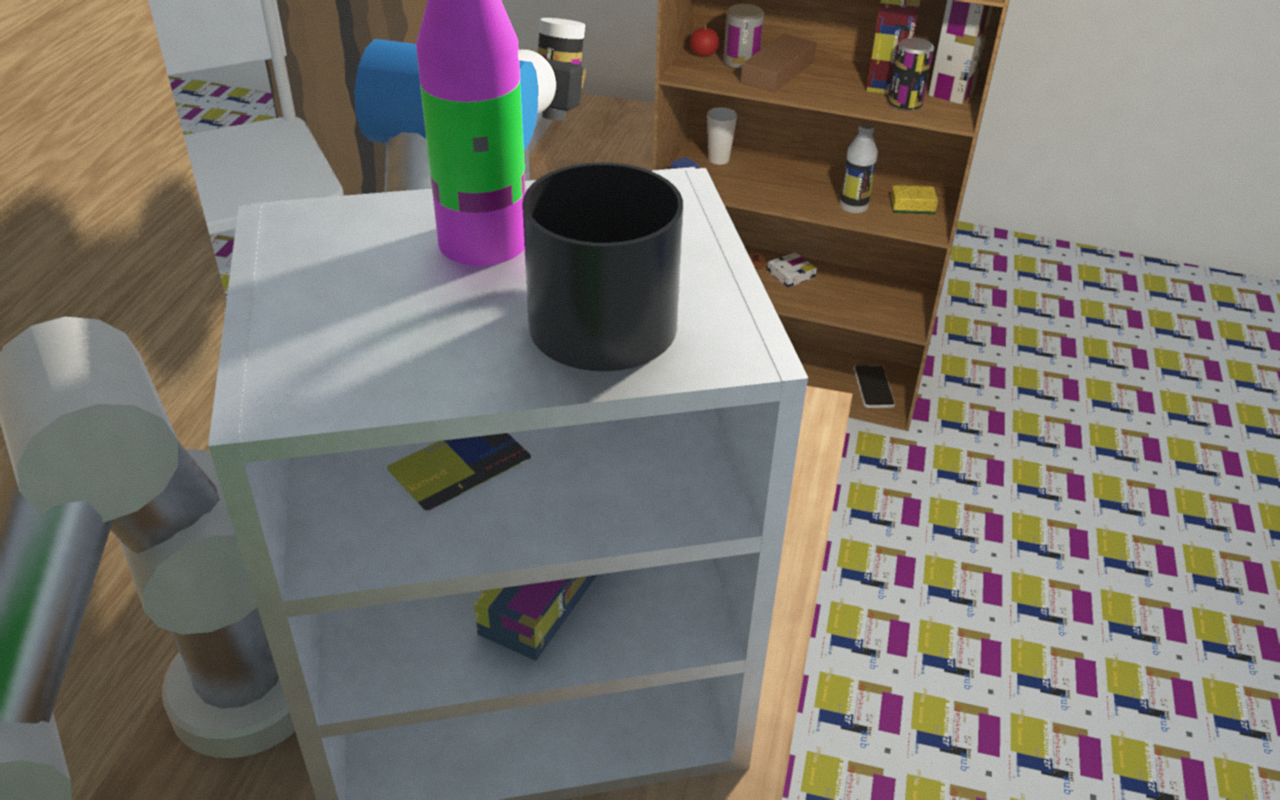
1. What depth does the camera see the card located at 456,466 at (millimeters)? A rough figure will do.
around 790 mm
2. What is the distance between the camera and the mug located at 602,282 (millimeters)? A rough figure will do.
around 625 mm
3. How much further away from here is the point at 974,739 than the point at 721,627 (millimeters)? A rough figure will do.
around 1146 mm
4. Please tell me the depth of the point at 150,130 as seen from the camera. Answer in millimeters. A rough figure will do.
around 1253 mm
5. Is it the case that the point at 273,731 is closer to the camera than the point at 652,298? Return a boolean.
false
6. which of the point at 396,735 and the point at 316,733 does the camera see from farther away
the point at 396,735
